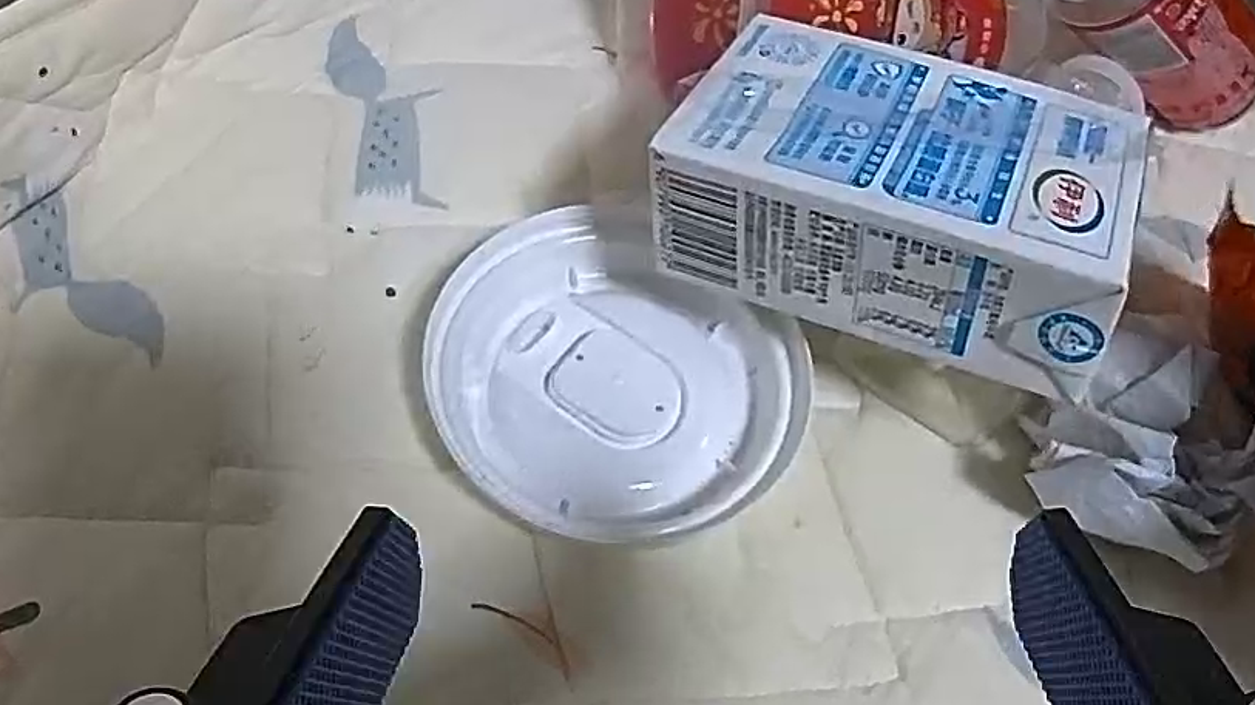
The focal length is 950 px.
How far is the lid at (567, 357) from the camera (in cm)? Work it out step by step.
True size ≈ 10.0 cm
Endpoints: (453, 273), (756, 496)
Size in pixels = √((756 − 453)² + (496 − 273)²) = 376 px
Distance from the camera = focal length × true size ÷ size in pixels = 950 × 10.0 ÷ 376 = 25.3 cm
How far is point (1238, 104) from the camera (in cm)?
34.4
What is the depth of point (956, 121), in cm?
21.3
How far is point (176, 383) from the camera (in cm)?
21.7
